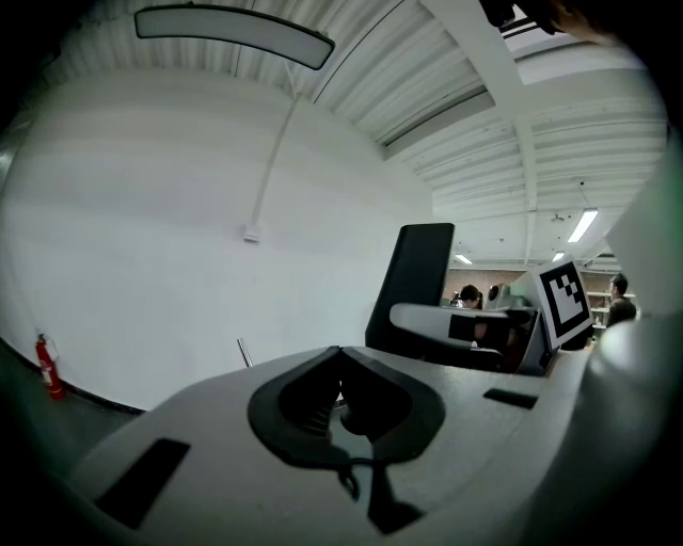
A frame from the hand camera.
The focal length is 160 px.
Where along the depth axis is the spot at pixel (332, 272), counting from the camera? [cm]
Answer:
115.2 centimeters
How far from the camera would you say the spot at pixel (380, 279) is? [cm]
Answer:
142.5 centimeters
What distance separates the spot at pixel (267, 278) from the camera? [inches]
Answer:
35.8 inches
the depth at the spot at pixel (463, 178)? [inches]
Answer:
63.6 inches
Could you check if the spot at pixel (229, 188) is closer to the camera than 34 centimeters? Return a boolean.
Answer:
false
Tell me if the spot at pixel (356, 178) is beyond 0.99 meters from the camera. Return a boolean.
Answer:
true
